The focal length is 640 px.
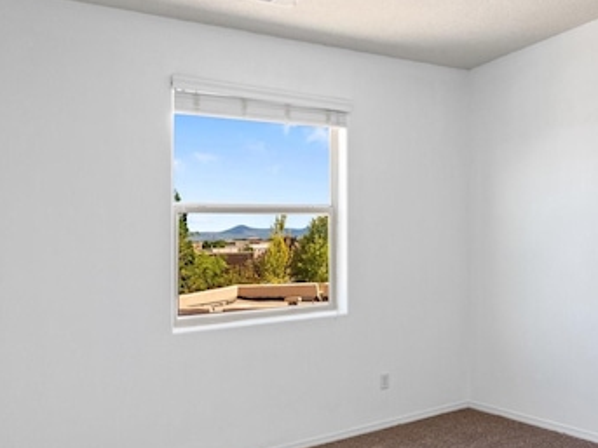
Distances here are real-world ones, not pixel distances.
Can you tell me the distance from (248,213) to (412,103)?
152cm

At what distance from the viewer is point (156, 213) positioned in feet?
12.5

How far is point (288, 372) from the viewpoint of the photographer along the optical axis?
13.7 feet

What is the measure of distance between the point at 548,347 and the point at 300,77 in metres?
2.46

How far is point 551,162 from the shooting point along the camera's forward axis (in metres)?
4.20

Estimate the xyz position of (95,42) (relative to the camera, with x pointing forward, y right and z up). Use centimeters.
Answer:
(369, -106, 96)

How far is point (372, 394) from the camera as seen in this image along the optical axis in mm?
4459

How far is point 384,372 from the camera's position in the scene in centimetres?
452

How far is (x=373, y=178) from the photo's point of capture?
455 centimetres

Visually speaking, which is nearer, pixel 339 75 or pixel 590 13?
pixel 590 13

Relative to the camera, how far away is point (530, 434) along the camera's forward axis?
4.04 metres

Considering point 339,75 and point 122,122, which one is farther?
point 339,75

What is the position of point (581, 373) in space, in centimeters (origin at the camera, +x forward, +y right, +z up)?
(392, 182, -97)

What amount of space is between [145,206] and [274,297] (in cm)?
105

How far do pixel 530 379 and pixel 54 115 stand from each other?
3379 mm

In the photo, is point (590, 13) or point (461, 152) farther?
point (461, 152)

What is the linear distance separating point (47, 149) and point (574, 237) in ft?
10.3

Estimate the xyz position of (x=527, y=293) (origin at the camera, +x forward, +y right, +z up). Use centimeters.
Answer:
(436, 162, -49)

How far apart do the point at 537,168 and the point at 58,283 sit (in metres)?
3.06

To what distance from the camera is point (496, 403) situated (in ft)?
15.1

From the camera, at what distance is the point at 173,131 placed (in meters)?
3.92
